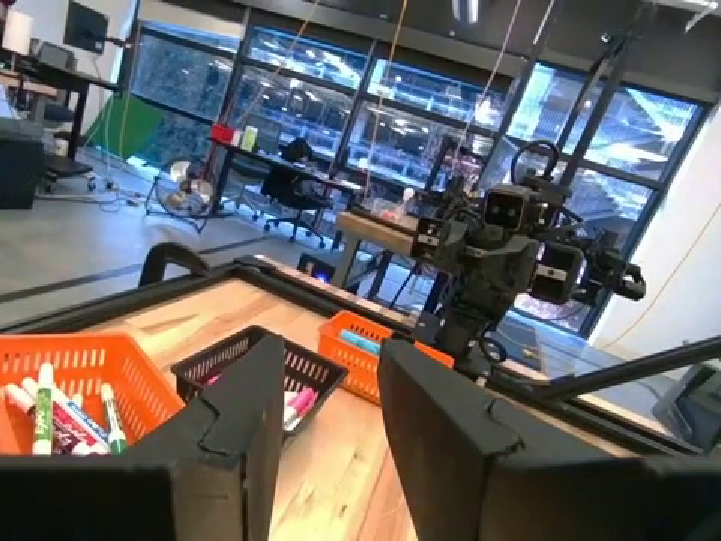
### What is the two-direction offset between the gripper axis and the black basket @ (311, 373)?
right: 0.01 m, then down: 0.21 m

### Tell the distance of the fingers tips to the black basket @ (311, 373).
0.39 m

